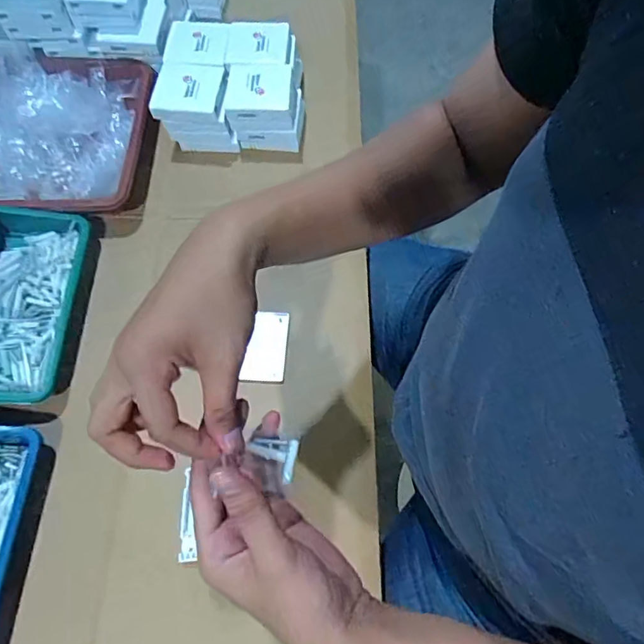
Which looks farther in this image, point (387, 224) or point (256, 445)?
point (387, 224)

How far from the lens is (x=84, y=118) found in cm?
66.2

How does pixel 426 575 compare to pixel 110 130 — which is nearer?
pixel 426 575

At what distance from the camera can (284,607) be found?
0.296 metres

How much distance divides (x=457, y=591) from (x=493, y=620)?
37 mm

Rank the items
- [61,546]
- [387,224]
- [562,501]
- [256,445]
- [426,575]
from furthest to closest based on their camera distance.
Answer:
[61,546]
[426,575]
[387,224]
[256,445]
[562,501]

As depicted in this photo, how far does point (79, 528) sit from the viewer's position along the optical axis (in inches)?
21.97

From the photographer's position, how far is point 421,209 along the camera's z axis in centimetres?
40.0

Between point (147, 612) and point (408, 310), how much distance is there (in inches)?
17.22

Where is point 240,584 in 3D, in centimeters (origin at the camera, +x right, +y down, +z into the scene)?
(-4.8, 15.5, 30.9)

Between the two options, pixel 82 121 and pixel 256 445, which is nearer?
pixel 256 445

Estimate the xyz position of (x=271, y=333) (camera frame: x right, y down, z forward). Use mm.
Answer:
(-58, 11, 590)

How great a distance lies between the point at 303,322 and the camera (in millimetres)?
599

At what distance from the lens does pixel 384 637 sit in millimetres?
311

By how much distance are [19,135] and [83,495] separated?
454mm

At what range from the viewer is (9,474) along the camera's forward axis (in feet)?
1.708

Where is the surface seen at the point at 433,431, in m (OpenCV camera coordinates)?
(0.087, 0.083, 0.385)

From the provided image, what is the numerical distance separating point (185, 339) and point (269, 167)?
0.470 meters

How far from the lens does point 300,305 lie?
0.599 meters

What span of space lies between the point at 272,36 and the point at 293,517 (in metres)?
0.630

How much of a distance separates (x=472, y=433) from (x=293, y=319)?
309 mm

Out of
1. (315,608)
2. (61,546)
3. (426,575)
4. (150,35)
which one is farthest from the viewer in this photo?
(150,35)

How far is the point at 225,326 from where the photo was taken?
30.4 cm
